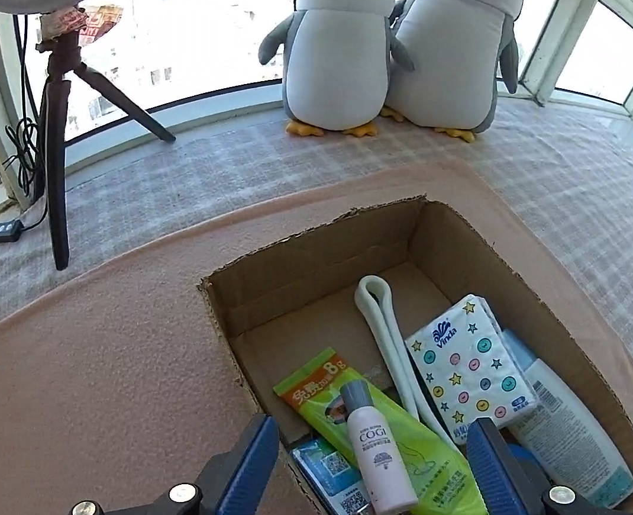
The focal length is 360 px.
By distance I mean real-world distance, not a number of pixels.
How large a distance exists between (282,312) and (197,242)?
111mm

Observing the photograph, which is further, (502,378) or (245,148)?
(245,148)

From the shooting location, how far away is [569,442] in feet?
0.546

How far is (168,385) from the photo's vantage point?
0.228 metres

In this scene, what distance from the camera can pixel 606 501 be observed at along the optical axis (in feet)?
0.461

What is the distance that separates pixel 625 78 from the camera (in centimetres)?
82.9

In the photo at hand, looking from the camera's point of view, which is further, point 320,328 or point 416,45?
point 416,45

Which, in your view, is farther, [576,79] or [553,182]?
[576,79]

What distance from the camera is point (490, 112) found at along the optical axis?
46.1cm

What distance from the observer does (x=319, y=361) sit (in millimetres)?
228

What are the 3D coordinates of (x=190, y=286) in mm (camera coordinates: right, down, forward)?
(-102, 20, 283)

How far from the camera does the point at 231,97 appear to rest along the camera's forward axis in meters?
0.465

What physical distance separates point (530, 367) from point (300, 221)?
229 mm

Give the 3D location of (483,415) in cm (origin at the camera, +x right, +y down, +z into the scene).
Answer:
(9.7, 9.1, 18.2)

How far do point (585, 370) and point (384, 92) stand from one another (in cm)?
38.1

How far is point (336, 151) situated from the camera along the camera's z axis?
424 mm

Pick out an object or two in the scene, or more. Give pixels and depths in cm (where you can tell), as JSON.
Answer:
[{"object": "white lotion bottle", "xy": [572, 441], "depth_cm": 16.5}, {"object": "white cable", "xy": [383, 323]}, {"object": "green tube", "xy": [430, 464], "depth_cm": 16.7}, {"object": "tripod", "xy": [57, 97]}, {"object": "open cardboard box", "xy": [311, 251], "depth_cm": 24.0}, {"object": "star-printed tissue pack", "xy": [460, 369], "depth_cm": 20.0}]

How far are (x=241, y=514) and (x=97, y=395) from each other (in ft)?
0.687
